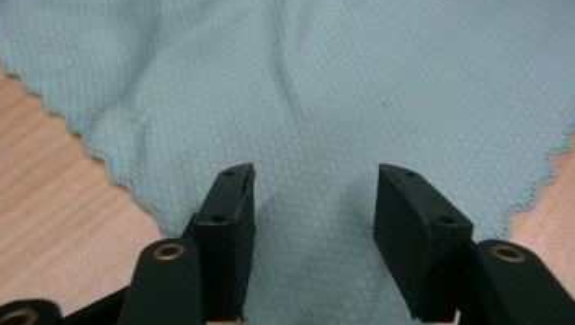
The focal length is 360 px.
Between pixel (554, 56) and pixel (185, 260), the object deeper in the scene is pixel (554, 56).
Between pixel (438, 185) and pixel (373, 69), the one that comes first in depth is pixel (438, 185).
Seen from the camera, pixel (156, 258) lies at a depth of 6.4 centimeters.
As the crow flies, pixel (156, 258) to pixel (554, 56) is 16.3 centimeters.
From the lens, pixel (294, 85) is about 13.5 centimeters away.
